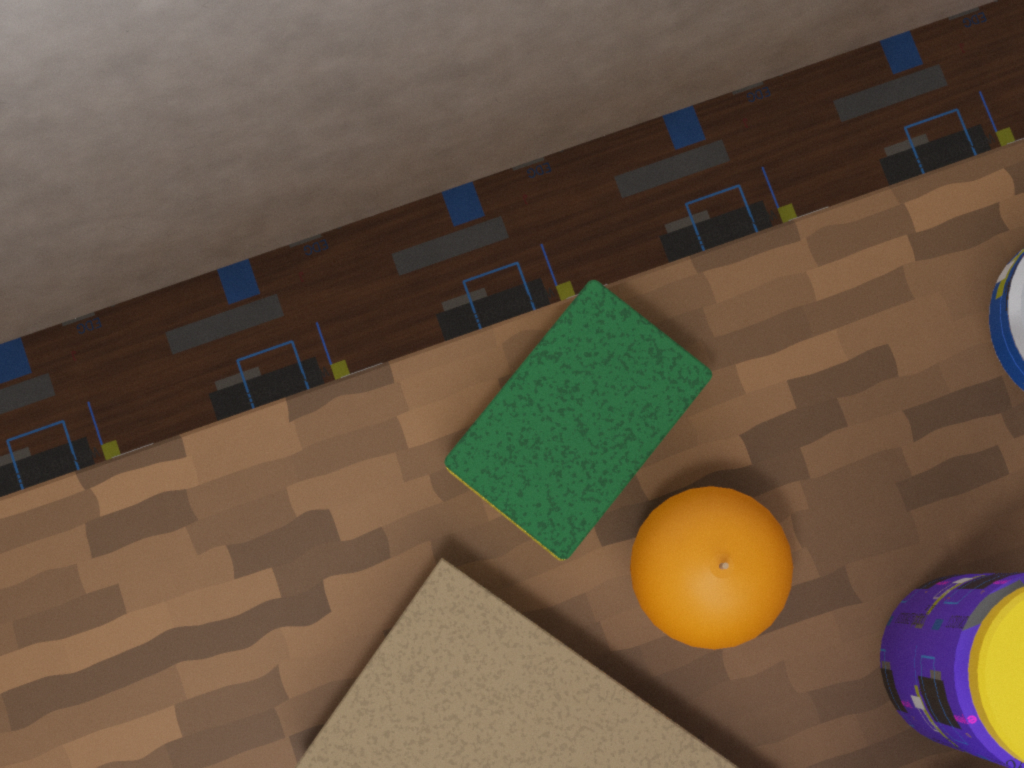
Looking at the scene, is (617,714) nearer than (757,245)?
Yes

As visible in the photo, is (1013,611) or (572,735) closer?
(1013,611)

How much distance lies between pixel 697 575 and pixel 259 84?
69.6 centimetres

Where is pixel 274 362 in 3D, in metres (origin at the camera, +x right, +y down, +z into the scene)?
(-0.257, -0.023, 1.620)

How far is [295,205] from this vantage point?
150.7cm

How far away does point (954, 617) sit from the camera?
57.0 centimetres

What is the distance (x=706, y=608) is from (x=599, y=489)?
2.86 inches

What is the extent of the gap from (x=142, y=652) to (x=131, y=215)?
2.531ft

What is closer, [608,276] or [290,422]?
[290,422]

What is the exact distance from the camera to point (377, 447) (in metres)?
0.676

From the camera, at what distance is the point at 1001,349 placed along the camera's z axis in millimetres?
671

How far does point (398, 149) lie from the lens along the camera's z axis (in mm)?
1447

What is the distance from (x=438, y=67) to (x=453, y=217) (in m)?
0.385

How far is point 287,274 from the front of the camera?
1.633 metres

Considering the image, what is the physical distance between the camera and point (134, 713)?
659mm

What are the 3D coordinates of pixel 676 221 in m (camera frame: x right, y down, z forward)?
(0.181, -0.179, 1.644)

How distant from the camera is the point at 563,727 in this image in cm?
62.4

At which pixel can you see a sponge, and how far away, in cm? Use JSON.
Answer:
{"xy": [577, 420], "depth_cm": 65.1}
